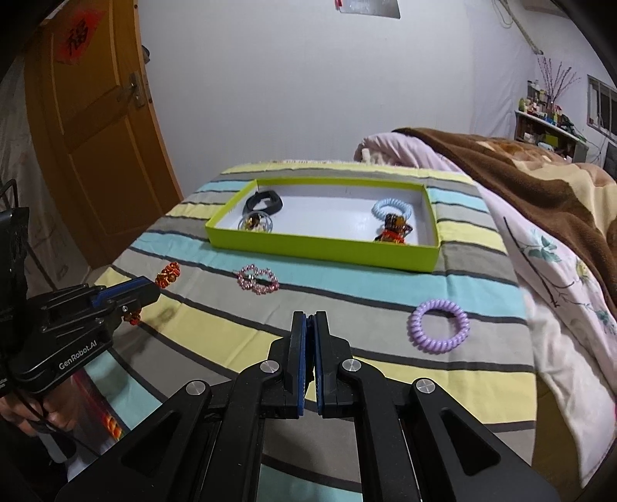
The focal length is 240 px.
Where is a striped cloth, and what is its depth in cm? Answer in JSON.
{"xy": [206, 328], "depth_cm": 20.6}
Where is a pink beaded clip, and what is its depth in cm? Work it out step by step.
Position in the image: (249, 274)
Edges: (254, 292), (261, 269)
Span in pixels = sqrt((261 - 254)**2 + (292 - 269)**2) = 24 px
Real span ~ 2.5 cm
Distance = focal length * real span / span in pixels = 240 * 2.5 / 24 = 25.0 cm
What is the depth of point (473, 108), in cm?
118.3
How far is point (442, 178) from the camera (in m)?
0.379
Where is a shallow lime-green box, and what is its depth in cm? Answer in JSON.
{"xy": [324, 220], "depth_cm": 31.6}
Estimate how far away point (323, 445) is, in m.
0.121
